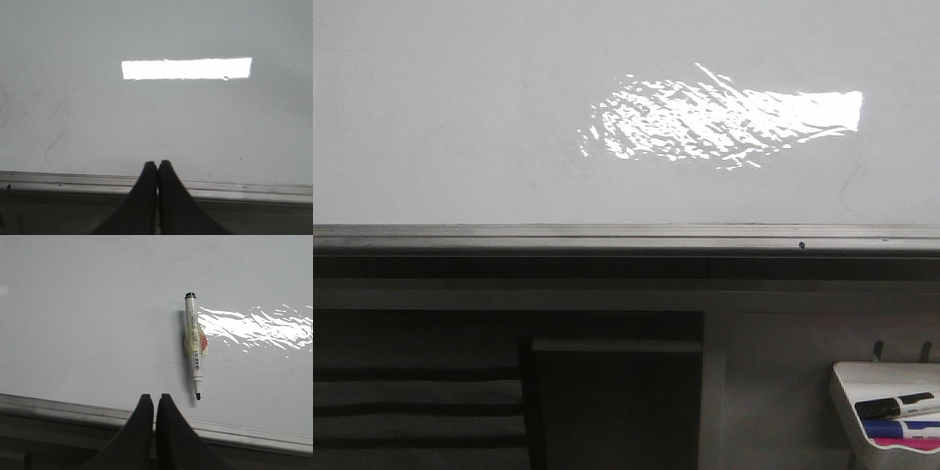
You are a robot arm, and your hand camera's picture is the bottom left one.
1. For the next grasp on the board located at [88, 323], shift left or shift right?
Left
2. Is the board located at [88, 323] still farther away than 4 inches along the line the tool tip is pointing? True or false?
True
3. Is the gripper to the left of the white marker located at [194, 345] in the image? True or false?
True
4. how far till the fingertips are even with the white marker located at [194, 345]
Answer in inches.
7.0 inches
